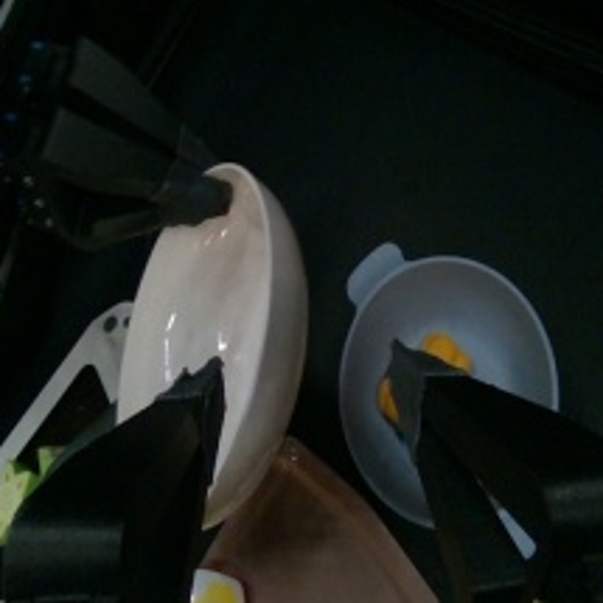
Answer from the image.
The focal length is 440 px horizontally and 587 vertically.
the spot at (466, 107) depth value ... 0.338 m
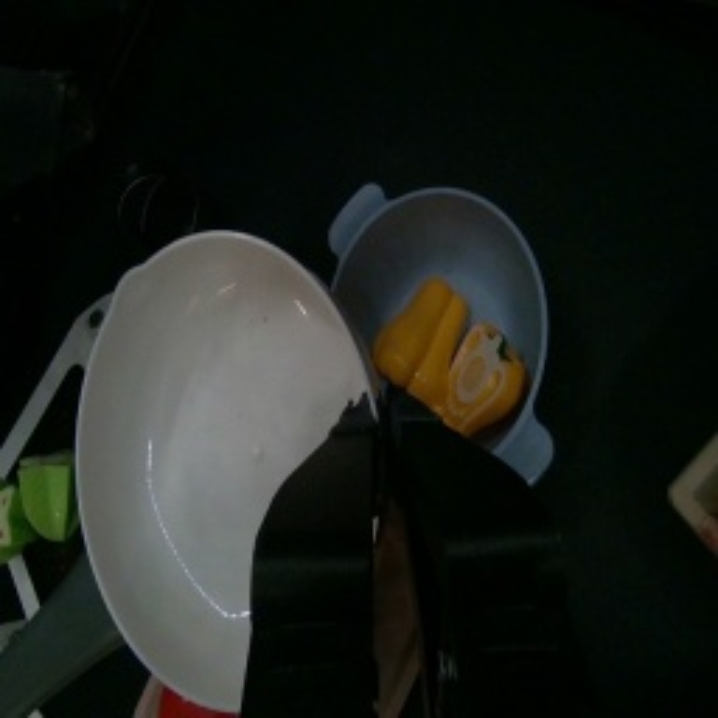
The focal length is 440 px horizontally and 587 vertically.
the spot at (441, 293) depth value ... 0.253 m
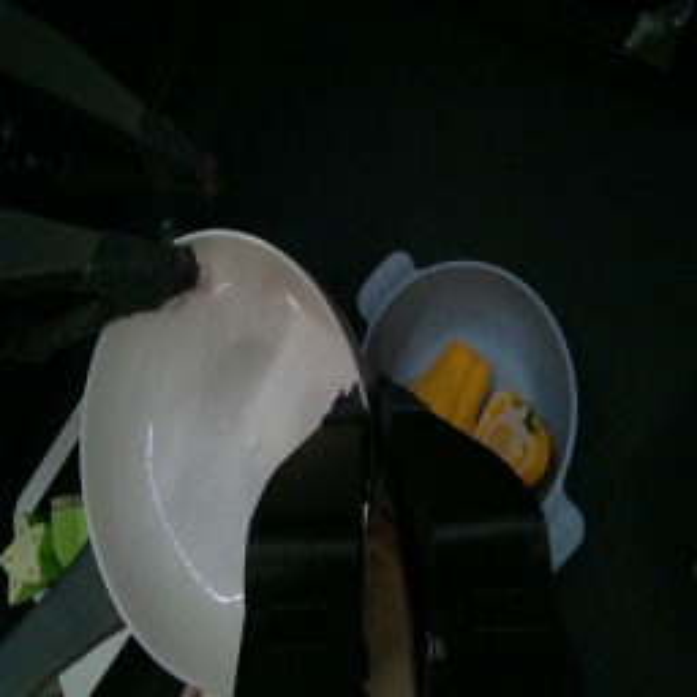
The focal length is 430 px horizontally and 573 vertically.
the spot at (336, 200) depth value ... 0.335 m
